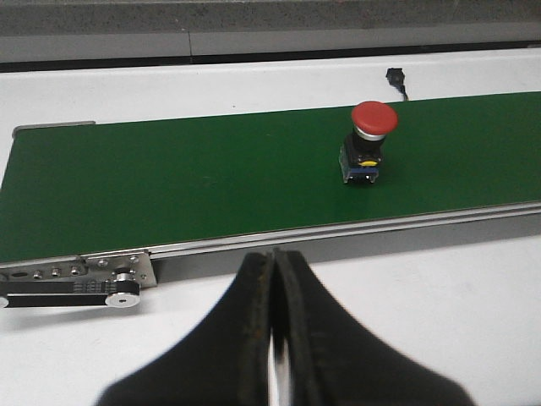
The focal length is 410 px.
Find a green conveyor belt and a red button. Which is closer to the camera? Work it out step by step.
Green conveyor belt: at (87, 189), depth ≈ 37.3 cm
Red button: at (374, 117), depth ≈ 33.5 cm
Comparison: 33.5 < 37.3
Closer: red button
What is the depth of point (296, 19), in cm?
55.8
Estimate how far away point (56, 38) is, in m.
0.537
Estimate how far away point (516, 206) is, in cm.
39.2
